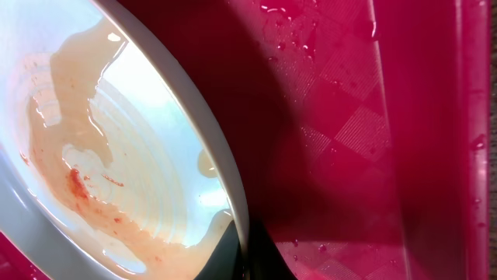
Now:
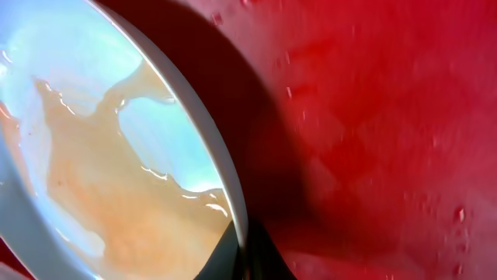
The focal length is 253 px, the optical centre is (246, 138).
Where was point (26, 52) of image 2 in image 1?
out of view
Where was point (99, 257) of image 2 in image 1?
out of view
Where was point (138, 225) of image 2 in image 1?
[107, 256]
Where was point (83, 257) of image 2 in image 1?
out of view
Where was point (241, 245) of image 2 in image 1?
on the gripper
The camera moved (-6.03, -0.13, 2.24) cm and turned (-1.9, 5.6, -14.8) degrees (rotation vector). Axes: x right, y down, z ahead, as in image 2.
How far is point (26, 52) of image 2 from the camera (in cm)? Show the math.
Match in image 1: out of view, so can't triangulate
Depth ≈ 10.8 cm
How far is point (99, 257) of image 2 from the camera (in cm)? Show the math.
Match in image 1: out of view, so can't triangulate
Depth ≈ 14.2 cm
